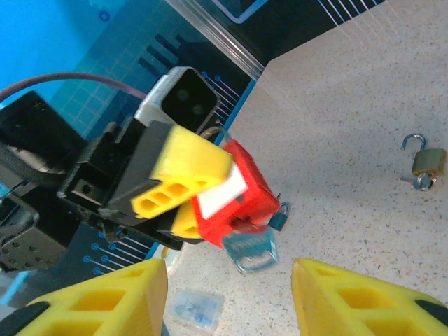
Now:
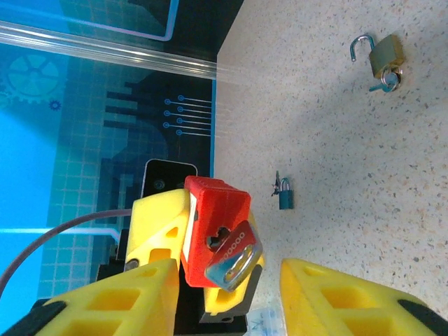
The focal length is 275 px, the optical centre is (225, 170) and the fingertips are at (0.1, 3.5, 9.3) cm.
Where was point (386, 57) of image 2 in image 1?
[430, 162]
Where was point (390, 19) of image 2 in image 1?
[446, 136]
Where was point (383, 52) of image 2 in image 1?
[429, 158]
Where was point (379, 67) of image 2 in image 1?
[420, 167]
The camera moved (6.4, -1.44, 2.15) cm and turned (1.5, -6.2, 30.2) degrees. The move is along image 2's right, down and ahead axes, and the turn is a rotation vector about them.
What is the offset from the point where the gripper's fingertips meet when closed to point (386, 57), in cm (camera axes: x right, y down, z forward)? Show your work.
Same point in image 1: (430, 162)
Lens distortion: small
Corrected for the turn = (430, 162) rotated by (-1.5, 6.2, -30.2) degrees = (444, 50)
Disparity in x = 444 - 386 = 58 px
Pixels from centre = 444 - 225 = 219 px
Depth = (focal length × move right - pixels from centre × move ahead) / disparity = (275 × 6.4 - 219 × 2.15) / 58 = (1760 - 470.85) / 58 = 1289.15 / 58 = 22.2 cm
Right of the camera ≈ 13.2 cm
Down from the camera ≈ -9.3 cm
Offset = (right, down, depth) - fingertips = (13.2, -9.3, 22.2) - (0.1, 3.5, 9.3) = (13.1, -12.8, 12.9) cm
Between the fingers? no
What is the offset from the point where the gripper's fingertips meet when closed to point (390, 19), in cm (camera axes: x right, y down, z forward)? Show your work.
Same point in image 1: (446, 136)
Lens distortion: small
Corrected for the turn = (446, 136) rotated by (-1.5, 6.2, -30.2) degrees = (445, 17)
Disparity in x = 445 - 390 = 55 px
Pixels from centre = 445 - 225 = 220 px
Depth = (focal length × move right - pixels from centre × move ahead) / disparity = (275 × 6.4 - 220 × 2.15) / 55 = (1760 - 473) / 55 = 1287 / 55 = 23.4 cm
Right of the camera ≈ 14.2 cm
Down from the camera ≈ -13.0 cm
Offset = (right, down, depth) - fingertips = (14.2, -13.0, 23.4) - (0.1, 3.5, 9.3) = (14.1, -16.5, 14.1) cm
Between the fingers? no
